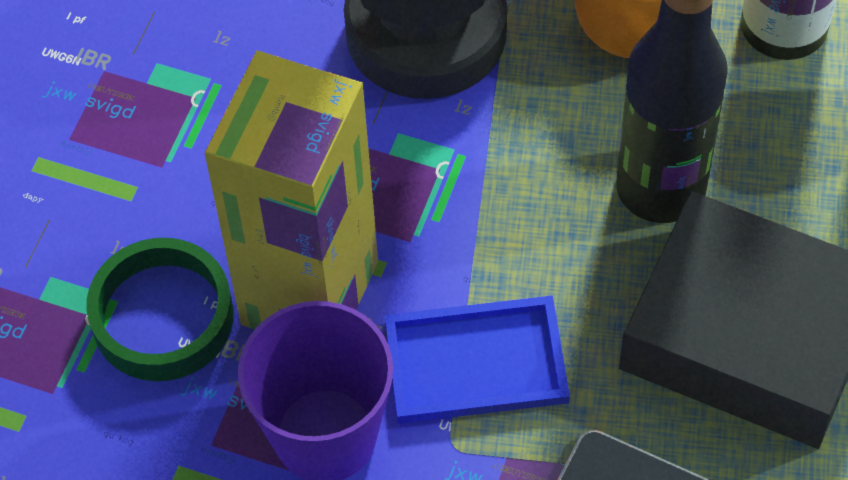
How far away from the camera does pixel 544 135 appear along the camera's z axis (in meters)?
1.446

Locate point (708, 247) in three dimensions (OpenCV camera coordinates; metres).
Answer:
(0.177, 0.005, 1.344)

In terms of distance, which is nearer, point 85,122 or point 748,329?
point 748,329

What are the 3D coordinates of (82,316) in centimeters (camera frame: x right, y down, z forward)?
(-22.0, 4.9, 138.7)

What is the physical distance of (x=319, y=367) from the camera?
1.332 m

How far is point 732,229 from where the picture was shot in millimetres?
1349

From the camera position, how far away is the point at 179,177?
143.7 centimetres

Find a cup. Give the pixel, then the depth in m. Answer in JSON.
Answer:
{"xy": [317, 387], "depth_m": 1.349}

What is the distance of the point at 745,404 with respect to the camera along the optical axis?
132.1 cm

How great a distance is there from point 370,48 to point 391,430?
0.874ft

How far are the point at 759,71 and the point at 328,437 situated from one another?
42.9cm

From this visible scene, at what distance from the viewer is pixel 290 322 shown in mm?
1289

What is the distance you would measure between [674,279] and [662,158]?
7.6cm

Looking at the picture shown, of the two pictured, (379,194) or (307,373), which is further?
(379,194)

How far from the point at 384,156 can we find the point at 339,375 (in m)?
0.177

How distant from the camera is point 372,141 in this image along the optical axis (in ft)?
4.748

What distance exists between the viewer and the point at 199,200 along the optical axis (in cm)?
142.8

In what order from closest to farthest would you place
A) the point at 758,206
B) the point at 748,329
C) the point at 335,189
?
1. the point at 335,189
2. the point at 748,329
3. the point at 758,206
